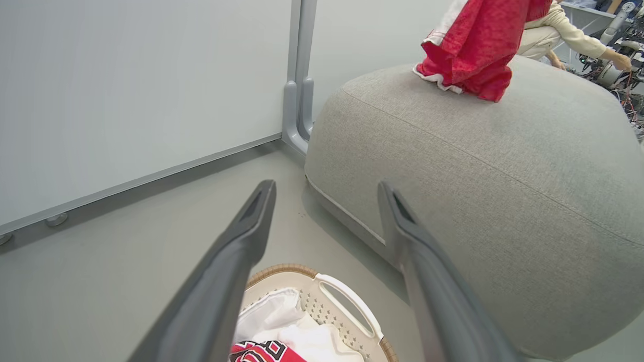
1. Of the spot at pixel (x=100, y=246) and the grey woven sofa cushion seen at (x=480, y=178), which has the smaller depth?
The grey woven sofa cushion seen at (x=480, y=178) sits closer.
2. Distance of the spot at pixel (x=364, y=83) from the lens? Roughly is fine.
Somewhere near 470 mm.
